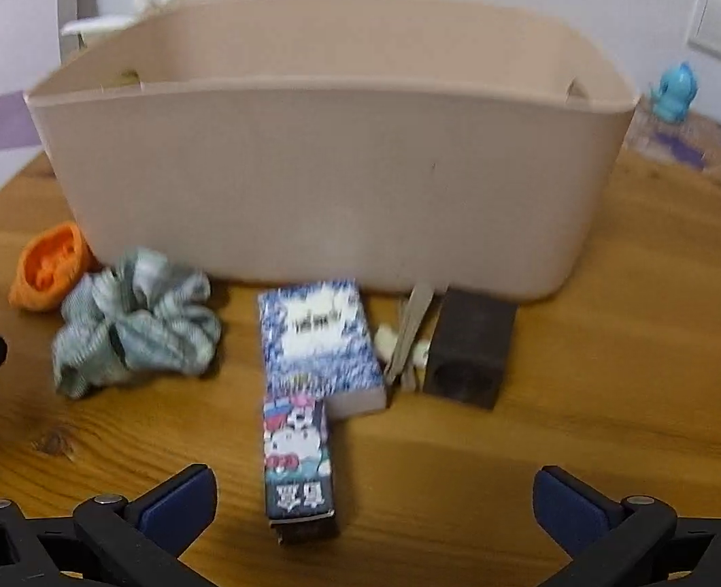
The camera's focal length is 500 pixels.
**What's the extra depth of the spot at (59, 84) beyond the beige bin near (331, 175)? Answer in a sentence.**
The spot at (59, 84) sits 3.2 cm further back.

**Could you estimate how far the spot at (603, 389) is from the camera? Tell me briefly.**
Roughly 21.9 cm from the viewpoint.

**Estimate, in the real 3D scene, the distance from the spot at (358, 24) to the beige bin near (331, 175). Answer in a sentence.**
I'd say 20.0 cm.

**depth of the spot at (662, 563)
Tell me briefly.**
7.1 cm.

